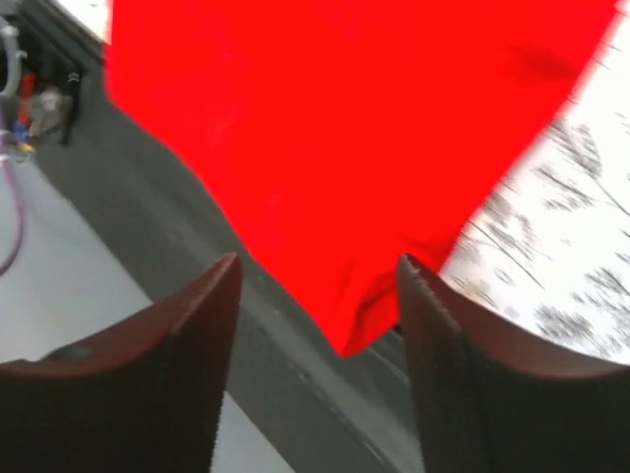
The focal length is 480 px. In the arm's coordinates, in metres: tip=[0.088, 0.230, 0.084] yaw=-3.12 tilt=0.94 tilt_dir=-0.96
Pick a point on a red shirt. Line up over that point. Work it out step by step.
Red shirt: at (359, 87)
Where the gripper would land: (411, 233)
Gap right in the image ≈ -0.024 m
Gap up in the image ≈ 0.060 m
Image right, in the arm's axes = (cos(yaw), sin(yaw)) = (cos(-3.12), sin(-3.12)) = (-1.000, -0.022)
Image up, in the arm's axes = (-sin(yaw), cos(yaw)) = (0.022, -1.000)
Move = gap right × image right + gap up × image up = -0.024 × (-1.000, -0.022) + 0.060 × (0.022, -1.000) = (0.025, -0.059) m
New position = tip + move = (0.088, 0.230) + (0.025, -0.059) = (0.113, 0.171) m
Length of the move = √(0.025² + (-0.059)²) = 0.064 m
Lined up before the move (within 0.02 m)? 0.064 ≥ 0.02, so no
